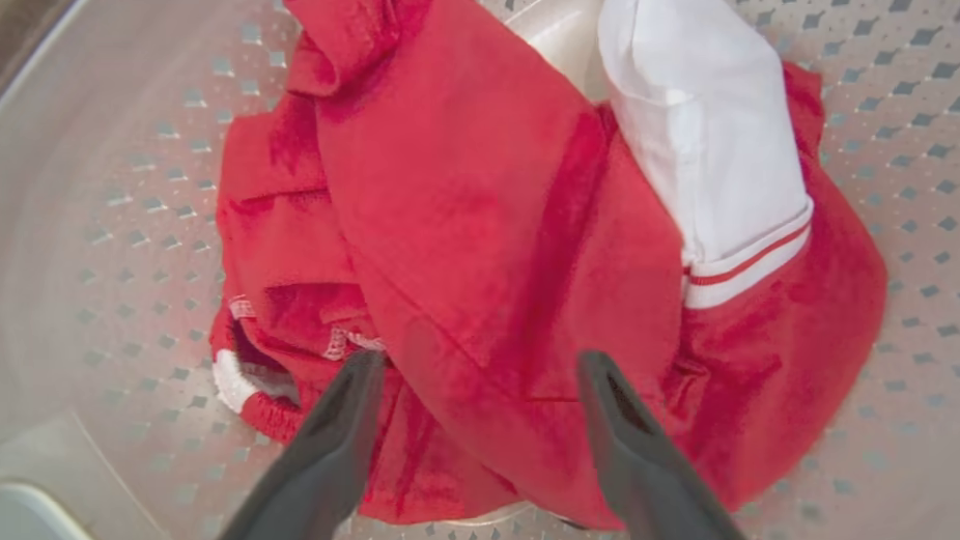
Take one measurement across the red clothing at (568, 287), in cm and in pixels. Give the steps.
True size ≈ 22.7 cm
Edge pixels: (219, 195), (861, 365)
Size in pixels = √((861 - 219)² + (365 - 195)²) = 664 px
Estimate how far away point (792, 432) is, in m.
0.159
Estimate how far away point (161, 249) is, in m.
0.181
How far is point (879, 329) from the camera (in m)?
0.169
